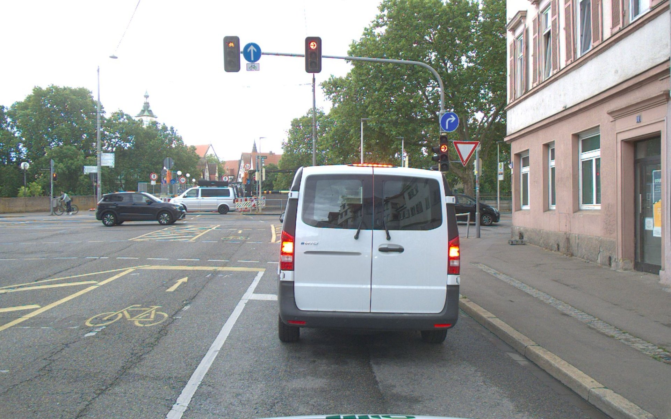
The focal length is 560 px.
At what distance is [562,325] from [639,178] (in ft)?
19.4

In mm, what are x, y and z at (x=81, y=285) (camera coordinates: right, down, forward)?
(-4396, 1282, 9579)

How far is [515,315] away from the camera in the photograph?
24.1 feet

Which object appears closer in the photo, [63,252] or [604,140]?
[604,140]

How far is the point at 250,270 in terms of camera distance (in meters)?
11.8

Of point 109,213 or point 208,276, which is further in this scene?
point 109,213

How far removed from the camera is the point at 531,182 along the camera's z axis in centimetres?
1730

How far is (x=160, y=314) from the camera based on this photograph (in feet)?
24.4

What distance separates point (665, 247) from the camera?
9.87 m

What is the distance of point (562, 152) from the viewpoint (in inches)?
584

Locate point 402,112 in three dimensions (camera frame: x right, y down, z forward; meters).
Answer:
(4.53, -6.60, 41.99)

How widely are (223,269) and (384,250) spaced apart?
6983 mm

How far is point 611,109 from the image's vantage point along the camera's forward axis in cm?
1171

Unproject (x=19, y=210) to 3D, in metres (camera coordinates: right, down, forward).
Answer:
(-25.24, 0.36, 44.33)

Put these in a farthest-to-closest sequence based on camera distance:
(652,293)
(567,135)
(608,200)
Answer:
1. (567,135)
2. (608,200)
3. (652,293)

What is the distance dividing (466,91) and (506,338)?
37.9 m

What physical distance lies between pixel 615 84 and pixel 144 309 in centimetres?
1007

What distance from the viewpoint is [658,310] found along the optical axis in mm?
7810

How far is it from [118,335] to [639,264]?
9.82 metres

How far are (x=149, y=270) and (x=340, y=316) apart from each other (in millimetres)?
7173

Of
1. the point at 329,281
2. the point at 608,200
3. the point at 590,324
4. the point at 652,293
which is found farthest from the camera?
the point at 608,200

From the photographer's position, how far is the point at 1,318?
7036 mm

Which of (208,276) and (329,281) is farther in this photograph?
(208,276)
